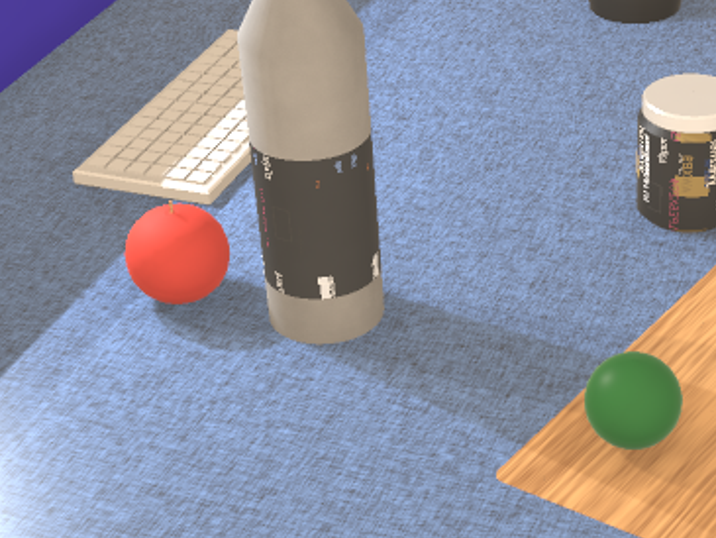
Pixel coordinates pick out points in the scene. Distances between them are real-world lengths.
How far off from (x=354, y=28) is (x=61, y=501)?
0.377 m

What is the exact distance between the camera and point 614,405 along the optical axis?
1207mm

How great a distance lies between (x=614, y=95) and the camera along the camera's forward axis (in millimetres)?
1698

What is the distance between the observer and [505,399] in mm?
1305

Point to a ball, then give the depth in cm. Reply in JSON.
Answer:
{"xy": [632, 401], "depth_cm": 120.3}

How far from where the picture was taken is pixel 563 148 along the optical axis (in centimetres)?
161.7

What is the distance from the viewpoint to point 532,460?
48.92 inches

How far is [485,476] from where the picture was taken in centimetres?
123.2

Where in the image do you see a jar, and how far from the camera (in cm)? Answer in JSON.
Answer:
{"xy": [689, 152], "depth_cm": 143.7}

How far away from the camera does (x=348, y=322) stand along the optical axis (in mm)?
1375

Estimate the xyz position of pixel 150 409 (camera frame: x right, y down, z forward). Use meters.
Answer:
(-0.148, 0.100, 1.325)

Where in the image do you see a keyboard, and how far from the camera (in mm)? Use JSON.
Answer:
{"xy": [181, 134], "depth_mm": 1647}

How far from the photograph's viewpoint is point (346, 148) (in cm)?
130.4

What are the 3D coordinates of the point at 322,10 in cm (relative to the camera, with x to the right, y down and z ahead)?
(-2.3, -17.4, 126.1)
